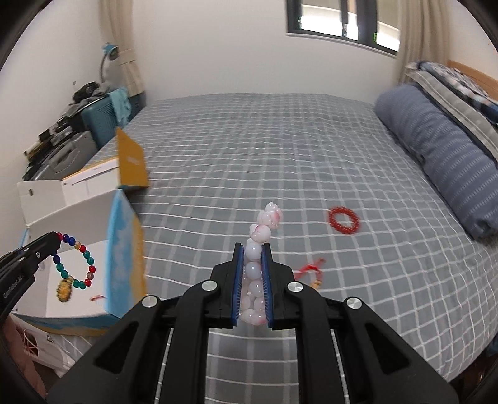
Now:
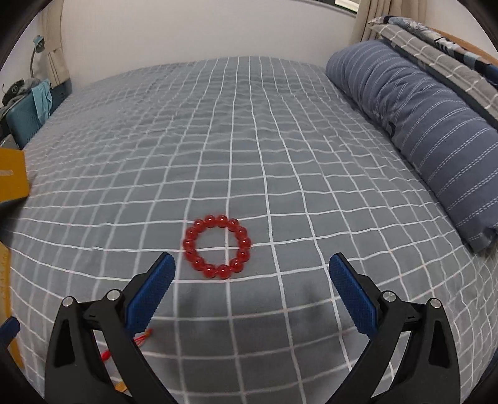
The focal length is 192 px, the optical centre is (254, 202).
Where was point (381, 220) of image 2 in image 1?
[414, 215]
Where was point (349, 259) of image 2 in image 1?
[400, 230]
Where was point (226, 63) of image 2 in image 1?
[299, 99]
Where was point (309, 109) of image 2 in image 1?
[368, 145]
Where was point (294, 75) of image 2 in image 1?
[352, 113]
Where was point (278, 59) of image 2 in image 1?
[336, 97]
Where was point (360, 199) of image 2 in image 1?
[403, 204]
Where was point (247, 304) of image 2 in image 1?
[363, 244]
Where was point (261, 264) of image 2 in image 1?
[364, 228]
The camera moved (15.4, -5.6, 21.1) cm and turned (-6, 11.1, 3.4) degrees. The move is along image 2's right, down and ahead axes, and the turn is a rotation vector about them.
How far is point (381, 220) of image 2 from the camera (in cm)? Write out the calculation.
In image 1: (414, 215)
Lens distortion: too large to triangulate
Estimated depth ≈ 22.5 cm
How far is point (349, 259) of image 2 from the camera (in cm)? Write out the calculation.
In image 1: (400, 230)
Lens distortion: too large to triangulate
Estimated depth ≈ 18.8 cm
